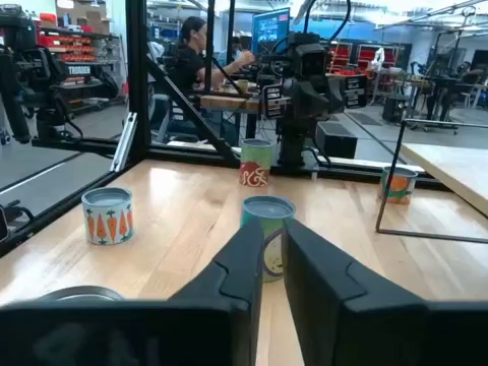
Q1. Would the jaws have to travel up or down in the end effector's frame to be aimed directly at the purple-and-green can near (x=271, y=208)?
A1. down

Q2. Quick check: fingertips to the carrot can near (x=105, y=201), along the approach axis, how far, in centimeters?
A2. 31 centimeters

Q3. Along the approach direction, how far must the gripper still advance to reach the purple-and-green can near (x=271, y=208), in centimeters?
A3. 25 centimeters

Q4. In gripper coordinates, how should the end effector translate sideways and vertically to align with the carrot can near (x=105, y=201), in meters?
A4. left by 0.20 meters, down by 0.12 meters

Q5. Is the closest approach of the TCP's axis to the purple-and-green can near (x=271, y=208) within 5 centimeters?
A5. nope

